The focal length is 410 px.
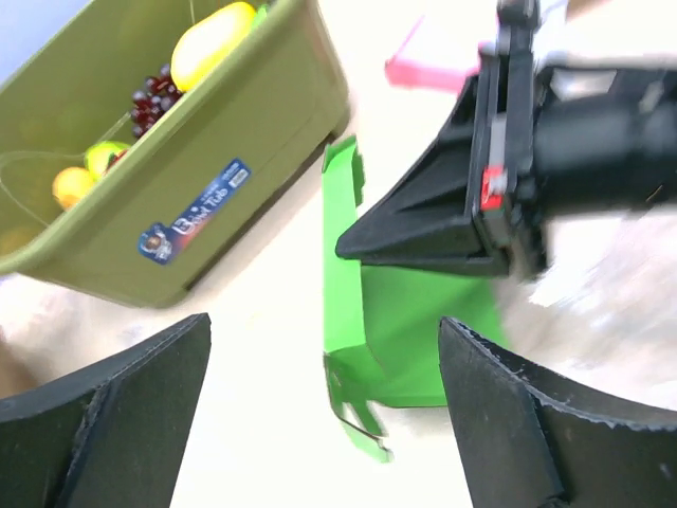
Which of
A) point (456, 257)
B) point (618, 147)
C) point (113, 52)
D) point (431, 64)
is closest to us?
point (618, 147)

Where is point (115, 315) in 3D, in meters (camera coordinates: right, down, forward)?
(-0.262, 0.067, 0.467)

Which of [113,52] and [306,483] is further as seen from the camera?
[113,52]

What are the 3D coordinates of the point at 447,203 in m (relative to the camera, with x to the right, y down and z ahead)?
(0.049, -0.026, 0.198)

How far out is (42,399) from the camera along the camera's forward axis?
7.5 centimetres

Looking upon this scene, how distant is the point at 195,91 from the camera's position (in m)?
0.301

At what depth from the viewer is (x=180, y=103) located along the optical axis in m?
0.301

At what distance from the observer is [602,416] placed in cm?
6.5

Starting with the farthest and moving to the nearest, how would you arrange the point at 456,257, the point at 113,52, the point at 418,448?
the point at 113,52
the point at 418,448
the point at 456,257

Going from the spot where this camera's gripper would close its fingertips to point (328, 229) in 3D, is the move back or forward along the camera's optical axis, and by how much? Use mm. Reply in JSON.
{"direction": "forward", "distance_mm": 94}

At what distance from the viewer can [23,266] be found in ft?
0.971

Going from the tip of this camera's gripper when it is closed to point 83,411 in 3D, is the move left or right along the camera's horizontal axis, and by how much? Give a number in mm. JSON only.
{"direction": "left", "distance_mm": 40}

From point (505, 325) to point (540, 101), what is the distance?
7.24 inches

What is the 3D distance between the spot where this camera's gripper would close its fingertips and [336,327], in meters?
0.058

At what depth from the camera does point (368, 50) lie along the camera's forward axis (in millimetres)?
509

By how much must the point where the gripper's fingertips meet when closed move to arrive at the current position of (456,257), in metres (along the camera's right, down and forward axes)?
(0.062, -0.024, 0.051)

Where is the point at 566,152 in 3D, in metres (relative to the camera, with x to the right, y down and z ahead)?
(0.091, -0.043, 0.169)

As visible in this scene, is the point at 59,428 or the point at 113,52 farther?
the point at 113,52

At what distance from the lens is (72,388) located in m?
0.081

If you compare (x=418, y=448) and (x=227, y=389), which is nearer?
(x=418, y=448)

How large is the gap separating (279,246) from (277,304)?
2.52 inches

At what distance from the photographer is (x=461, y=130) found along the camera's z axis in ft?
0.676

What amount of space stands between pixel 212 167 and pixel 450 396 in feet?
0.966

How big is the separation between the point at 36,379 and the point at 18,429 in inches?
20.69

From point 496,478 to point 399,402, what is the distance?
0.665ft

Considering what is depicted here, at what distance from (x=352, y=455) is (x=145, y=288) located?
0.241 m

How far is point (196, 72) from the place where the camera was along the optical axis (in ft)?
1.405
